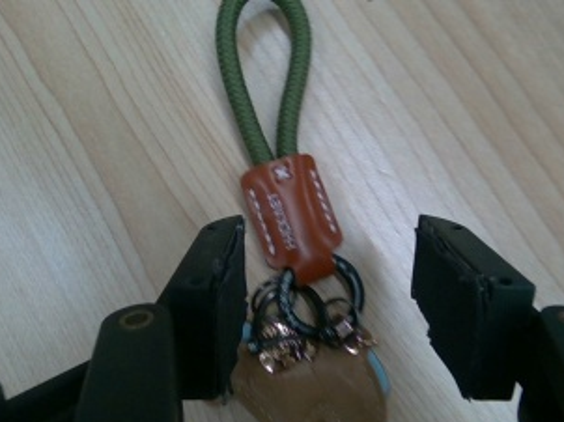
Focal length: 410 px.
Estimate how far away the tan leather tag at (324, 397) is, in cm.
12.8
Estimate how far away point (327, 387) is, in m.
0.126
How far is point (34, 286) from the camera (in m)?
0.135
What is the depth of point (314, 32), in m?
0.145
